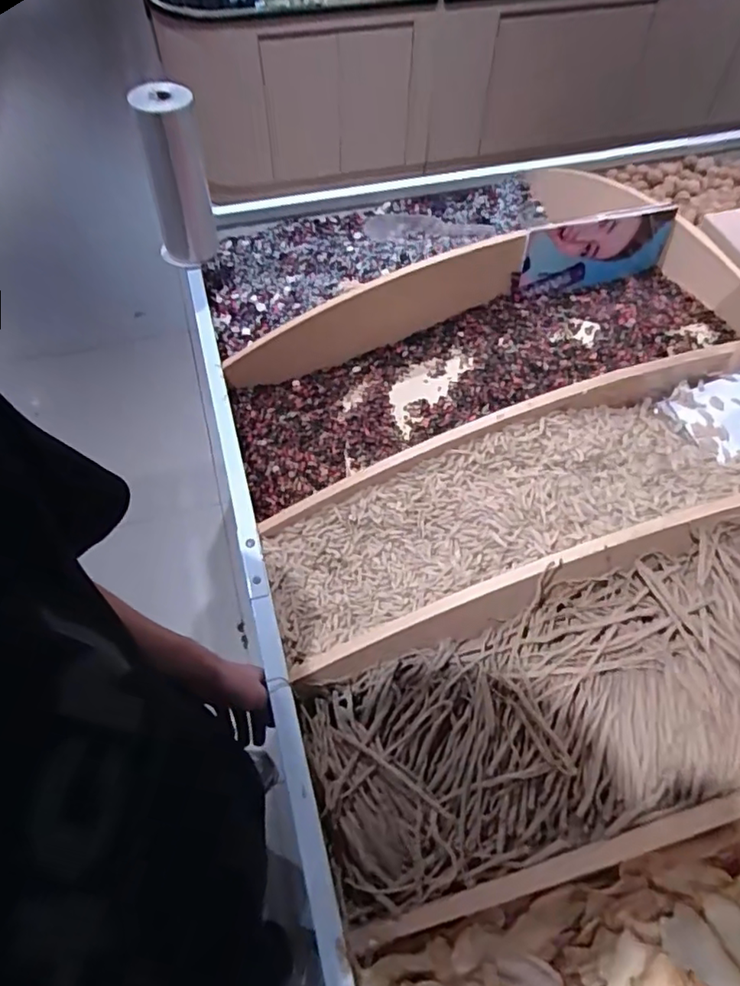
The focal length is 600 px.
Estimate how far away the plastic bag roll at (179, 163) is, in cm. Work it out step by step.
Opposite edges: (156, 80), (199, 266)
True size ~ 31.0 cm
Size in the image = sqrt((199 - 156)**2 + (266 - 80)**2) = 191 px
Depth = focal length * true size / size in the image = 600 * 31.0 / 191 = 97.4 cm
